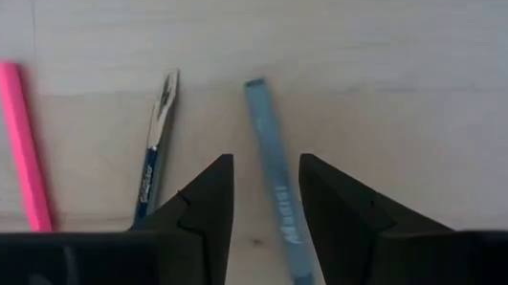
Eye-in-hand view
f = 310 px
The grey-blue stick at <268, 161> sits 0.9 cm from the gripper's fingertips.
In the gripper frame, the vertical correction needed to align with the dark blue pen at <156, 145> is 0.4 cm up.
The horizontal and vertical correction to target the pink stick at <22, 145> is 9.4 cm left and 0.4 cm up.
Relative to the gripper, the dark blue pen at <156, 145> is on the left.
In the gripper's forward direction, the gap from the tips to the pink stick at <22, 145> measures 1.0 cm.
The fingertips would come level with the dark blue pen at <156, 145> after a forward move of 1.2 cm.
